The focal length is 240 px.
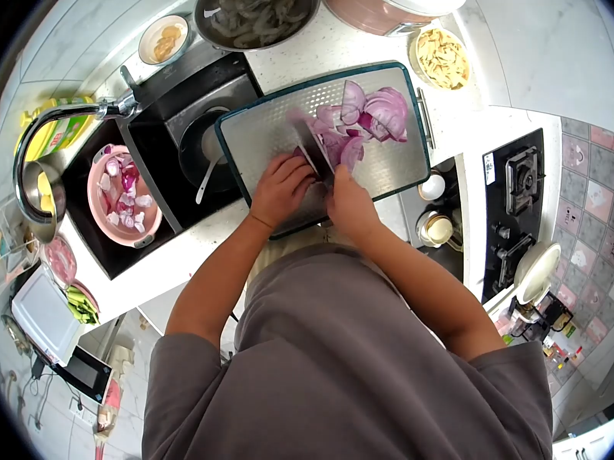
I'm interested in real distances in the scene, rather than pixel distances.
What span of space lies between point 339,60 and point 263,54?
155mm

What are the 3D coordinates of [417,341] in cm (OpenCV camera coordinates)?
(12.2, 12.5, 22.1)

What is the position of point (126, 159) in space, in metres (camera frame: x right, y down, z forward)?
(-0.532, -0.202, 0.517)

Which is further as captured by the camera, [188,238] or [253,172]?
[188,238]

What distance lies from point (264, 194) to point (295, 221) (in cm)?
12.6

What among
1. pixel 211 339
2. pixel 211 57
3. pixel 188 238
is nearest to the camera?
pixel 211 339

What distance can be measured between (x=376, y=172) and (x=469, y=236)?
34.27 inches

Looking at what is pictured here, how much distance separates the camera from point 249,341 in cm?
31.8

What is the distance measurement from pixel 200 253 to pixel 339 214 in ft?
1.158

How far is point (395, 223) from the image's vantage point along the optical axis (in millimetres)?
1423

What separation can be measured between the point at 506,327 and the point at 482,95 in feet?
4.008

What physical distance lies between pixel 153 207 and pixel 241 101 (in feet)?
1.310

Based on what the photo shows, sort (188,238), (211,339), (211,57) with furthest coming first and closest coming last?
(188,238) → (211,57) → (211,339)

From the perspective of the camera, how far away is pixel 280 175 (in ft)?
1.283

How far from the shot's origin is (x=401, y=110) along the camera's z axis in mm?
409

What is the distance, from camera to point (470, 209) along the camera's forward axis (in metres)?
0.593

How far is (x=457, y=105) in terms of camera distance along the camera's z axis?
44.4 cm

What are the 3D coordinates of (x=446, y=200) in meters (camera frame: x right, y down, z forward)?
(0.832, -0.179, 1.230)

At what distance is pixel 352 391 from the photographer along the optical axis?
179 mm

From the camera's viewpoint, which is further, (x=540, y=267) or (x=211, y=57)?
(x=540, y=267)

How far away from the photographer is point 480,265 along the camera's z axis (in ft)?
2.339

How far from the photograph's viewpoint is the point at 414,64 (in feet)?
1.251
